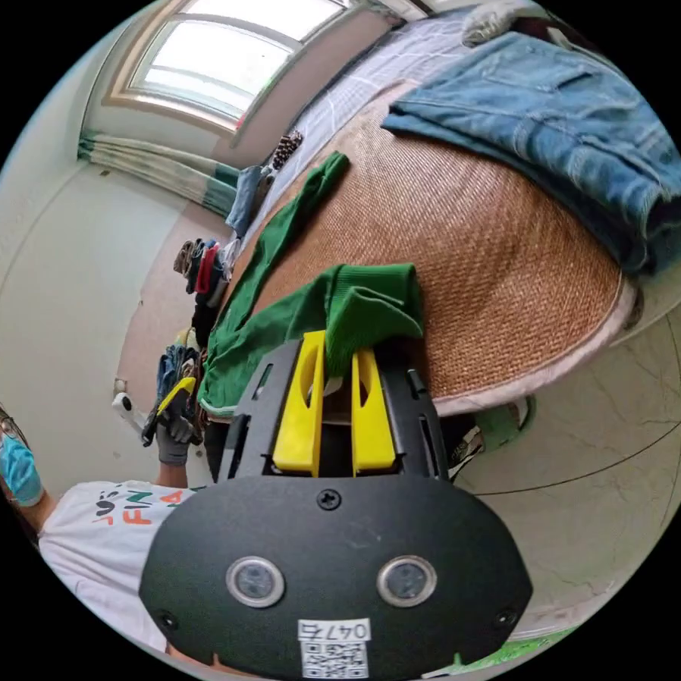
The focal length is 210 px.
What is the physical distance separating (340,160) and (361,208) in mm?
169

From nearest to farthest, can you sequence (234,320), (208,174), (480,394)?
1. (480,394)
2. (234,320)
3. (208,174)

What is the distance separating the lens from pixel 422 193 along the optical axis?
7.38 inches

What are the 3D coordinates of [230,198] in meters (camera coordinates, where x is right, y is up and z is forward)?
(-1.197, 1.524, 1.822)

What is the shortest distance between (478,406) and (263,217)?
38.14 inches

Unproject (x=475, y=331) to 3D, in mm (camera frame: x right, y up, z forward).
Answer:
(98, 6, 136)

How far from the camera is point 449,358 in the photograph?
147mm

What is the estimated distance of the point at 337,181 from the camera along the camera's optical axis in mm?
354

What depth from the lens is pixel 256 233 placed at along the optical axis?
30.74 inches

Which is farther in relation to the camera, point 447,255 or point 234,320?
point 234,320

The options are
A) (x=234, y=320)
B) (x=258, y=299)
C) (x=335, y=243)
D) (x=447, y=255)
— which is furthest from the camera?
(x=234, y=320)

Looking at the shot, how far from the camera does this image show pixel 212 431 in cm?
79.9

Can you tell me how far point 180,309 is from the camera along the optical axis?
1545 mm

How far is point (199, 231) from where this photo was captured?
5.946 feet

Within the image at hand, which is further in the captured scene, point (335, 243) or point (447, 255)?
point (335, 243)

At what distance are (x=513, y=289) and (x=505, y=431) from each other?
539mm

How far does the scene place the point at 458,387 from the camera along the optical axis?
0.14 meters

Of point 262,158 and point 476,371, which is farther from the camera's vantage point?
point 262,158

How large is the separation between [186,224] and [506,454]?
9.557 ft

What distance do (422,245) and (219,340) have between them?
2.339 ft

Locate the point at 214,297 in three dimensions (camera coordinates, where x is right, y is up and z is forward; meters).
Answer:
(-0.703, 0.237, 1.060)

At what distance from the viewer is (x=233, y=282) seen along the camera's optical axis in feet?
3.01

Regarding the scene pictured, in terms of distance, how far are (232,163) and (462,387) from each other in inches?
108.33
